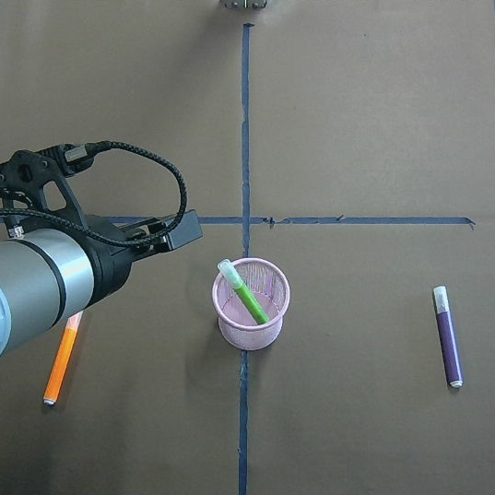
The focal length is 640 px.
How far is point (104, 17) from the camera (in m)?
1.022
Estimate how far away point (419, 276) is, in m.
0.867
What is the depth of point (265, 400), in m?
0.810
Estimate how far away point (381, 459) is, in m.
0.785
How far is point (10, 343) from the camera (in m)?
0.438
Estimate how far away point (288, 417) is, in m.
0.803
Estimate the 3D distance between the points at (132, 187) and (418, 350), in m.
0.454
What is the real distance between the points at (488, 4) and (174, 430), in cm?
83.0
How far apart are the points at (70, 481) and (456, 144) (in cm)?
70.0
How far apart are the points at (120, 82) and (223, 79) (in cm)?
15.7
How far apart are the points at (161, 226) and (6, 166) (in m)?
0.134
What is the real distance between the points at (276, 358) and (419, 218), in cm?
28.5
